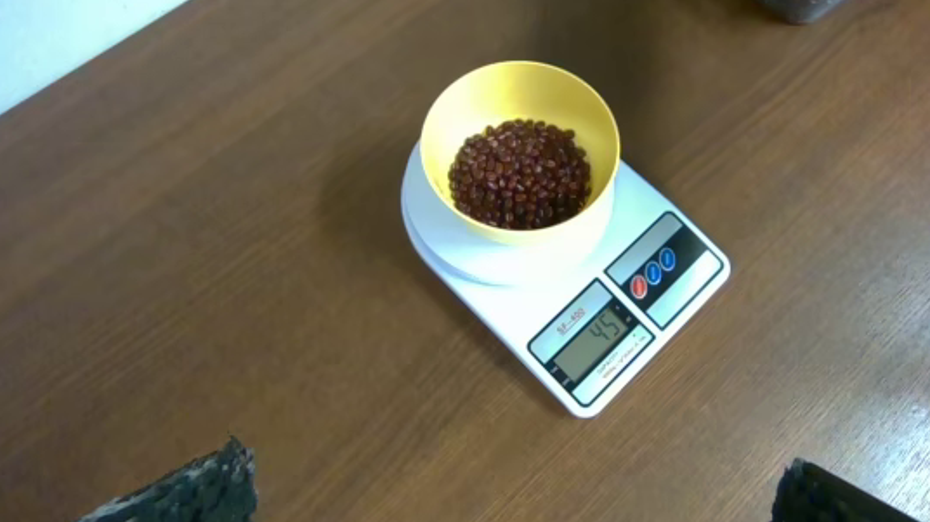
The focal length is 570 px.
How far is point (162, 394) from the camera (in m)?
0.373
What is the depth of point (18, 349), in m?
0.382
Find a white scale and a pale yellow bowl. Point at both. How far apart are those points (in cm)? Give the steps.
White scale: pixel (585, 304), depth ≈ 37.3 cm
Pale yellow bowl: pixel (519, 89), depth ≈ 37.2 cm
Difference in the image plane ≈ 14.9 cm
Depth difference = 37.3 − 37.2 = 0.1 cm
Distance = √(difference in the image plane² + depth difference²) = √(14.9² + 0.1²) = 14.9 cm
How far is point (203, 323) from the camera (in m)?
0.389
